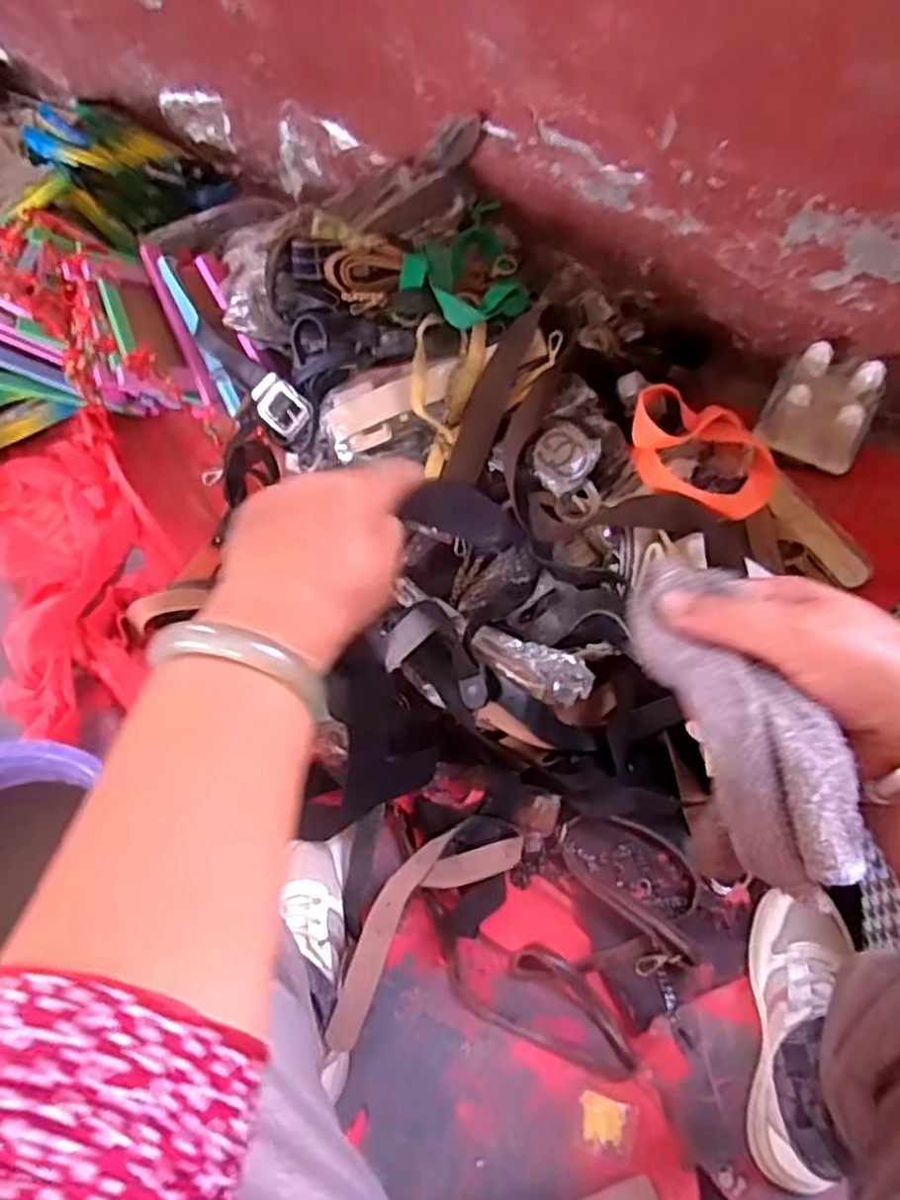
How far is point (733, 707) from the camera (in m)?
0.277
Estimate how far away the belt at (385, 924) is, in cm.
69.2
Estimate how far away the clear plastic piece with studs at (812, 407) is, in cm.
92.1
